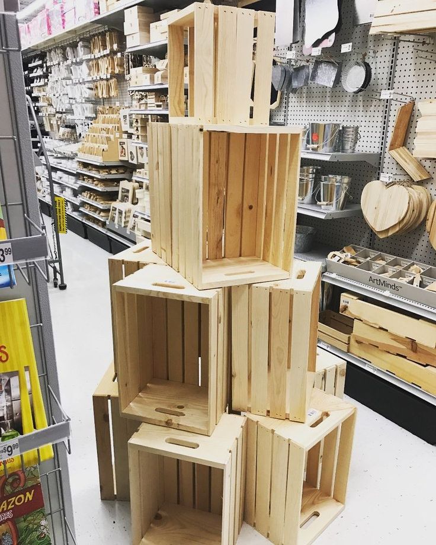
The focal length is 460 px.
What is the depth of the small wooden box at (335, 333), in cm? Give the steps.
Opposite edges: (338, 312), (331, 345)
Real size ≈ 24.1 cm
Size in pixels = sqrt((338 - 331)^2 + (345 - 312)^2) = 34 px
Depth = focal length * real size / size in pixels = 460 * 24.1 / 34 = 326.1 cm
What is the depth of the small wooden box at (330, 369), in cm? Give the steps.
Opposite edges: (317, 347), (342, 397)
Real size ≈ 28.4 cm
Size in pixels = sqrt((342 - 317)^2 + (397 - 347)^2) = 56 px
Depth = focal length * real size / size in pixels = 460 * 28.4 / 56 = 233.3 cm
